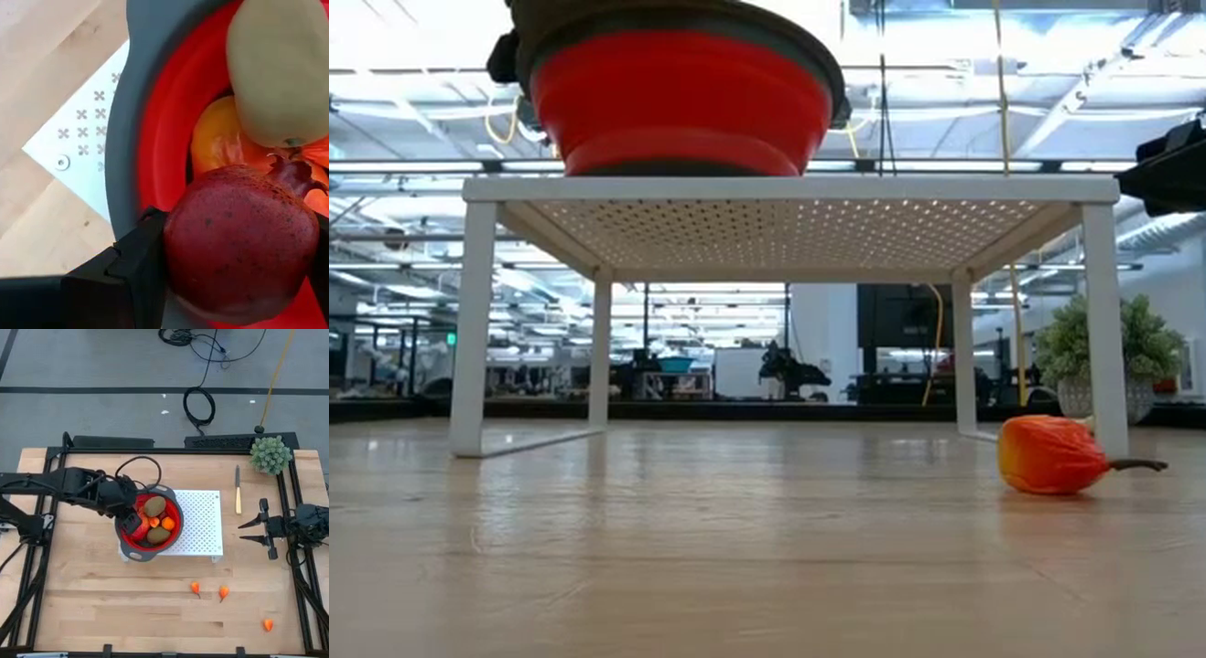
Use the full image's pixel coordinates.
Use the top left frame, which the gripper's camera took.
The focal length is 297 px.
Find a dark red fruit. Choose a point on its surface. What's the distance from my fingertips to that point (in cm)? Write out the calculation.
Where the fingertips would meet: at (236, 218), depth: about 11.0 cm
Dark red fruit: at (240, 239), depth: about 7.8 cm
Forward = object depth - fingertip depth = 7.8 - 11.0 = -3.2 cm
Right of the fingertips: about -0.2 cm
Down from the fingertips: about 0.0 cm
Total distance = sqrt(forward^2 + right^2 + down^2) = sqrt((-3.2)^2 + (-0.2)^2 + 0.0^2) = 3.2 cm
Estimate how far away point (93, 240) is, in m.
0.307
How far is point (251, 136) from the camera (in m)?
0.133
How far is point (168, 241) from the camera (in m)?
0.084
